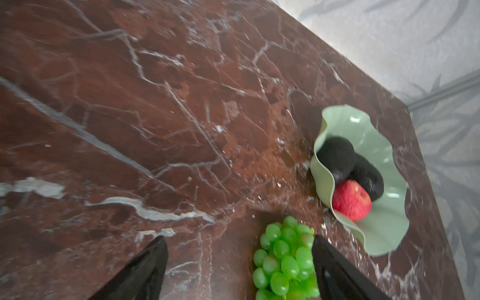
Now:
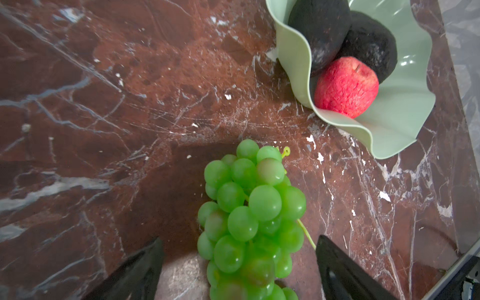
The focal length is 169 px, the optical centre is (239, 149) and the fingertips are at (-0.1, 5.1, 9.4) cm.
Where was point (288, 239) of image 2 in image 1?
[312, 287]
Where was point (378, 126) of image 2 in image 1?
[371, 231]
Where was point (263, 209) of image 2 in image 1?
[304, 261]
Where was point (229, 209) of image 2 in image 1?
[281, 256]
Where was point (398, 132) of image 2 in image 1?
[384, 239]
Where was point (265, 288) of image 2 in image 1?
out of view
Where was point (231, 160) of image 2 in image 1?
[280, 226]
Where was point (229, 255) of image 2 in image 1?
[281, 283]
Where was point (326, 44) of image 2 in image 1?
[340, 173]
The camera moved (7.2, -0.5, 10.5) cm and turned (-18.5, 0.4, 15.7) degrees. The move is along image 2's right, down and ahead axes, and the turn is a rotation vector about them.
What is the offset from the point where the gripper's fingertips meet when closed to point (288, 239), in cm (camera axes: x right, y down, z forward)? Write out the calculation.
In image 1: (312, 287)
Lens distortion: small, but non-square pixels can throw off triangulation
Estimated depth ≈ 10.3 cm
Right of the camera ≈ 3.0 cm
Down from the camera ≈ 5.2 cm
From the fingertips = (right, down, depth) - fingertips = (3.0, 5.2, 10.3) - (-0.1, 5.1, 9.4) = (3.1, 0.1, 0.9) cm
Between the fingers? maybe
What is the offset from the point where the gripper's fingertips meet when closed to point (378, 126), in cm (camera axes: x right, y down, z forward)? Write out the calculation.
In image 1: (371, 231)
Lens distortion: small, but non-square pixels can throw off triangulation
Estimated depth ≈ 18.6 cm
Right of the camera ≈ 15.5 cm
Down from the camera ≈ -2.4 cm
From the fingertips = (right, down, depth) - fingertips = (15.5, -2.4, 18.6) - (-0.1, 5.1, 9.4) = (15.6, -7.5, 9.2) cm
Between the fingers? no
